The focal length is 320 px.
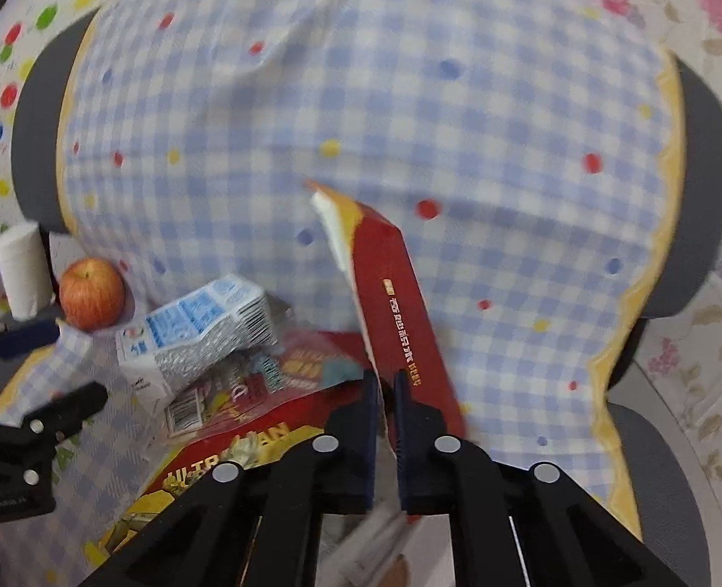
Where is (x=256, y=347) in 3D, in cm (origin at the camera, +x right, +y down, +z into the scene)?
(-6.9, 3.5, 20.3)

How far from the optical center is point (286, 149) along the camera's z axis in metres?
0.192

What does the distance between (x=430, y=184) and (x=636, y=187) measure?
0.164m

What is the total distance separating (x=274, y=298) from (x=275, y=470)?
0.203 m

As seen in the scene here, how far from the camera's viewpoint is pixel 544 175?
7.11 inches

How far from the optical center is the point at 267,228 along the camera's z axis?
219mm

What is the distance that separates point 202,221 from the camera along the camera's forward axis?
210 millimetres

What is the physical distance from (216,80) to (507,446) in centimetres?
32.7

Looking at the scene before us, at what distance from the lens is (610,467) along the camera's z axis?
0.576 ft

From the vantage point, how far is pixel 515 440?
209 mm

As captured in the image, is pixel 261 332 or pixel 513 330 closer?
pixel 261 332

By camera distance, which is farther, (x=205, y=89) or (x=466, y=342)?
(x=466, y=342)

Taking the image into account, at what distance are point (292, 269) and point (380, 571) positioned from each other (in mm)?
204

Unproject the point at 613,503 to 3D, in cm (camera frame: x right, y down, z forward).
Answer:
(19.1, 16.1, 14.8)

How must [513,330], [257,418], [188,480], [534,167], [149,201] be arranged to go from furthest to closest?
[513,330] → [149,201] → [534,167] → [257,418] → [188,480]

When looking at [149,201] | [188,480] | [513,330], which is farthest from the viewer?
[513,330]

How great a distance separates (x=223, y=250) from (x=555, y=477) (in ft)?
0.782

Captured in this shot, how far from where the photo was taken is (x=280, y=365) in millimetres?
190

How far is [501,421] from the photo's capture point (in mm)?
225

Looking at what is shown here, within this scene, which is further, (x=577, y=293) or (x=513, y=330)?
(x=513, y=330)

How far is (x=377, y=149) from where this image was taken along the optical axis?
7.44 inches

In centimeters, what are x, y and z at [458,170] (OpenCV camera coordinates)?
(6.2, -8.0, 18.9)

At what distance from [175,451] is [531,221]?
26.4 centimetres
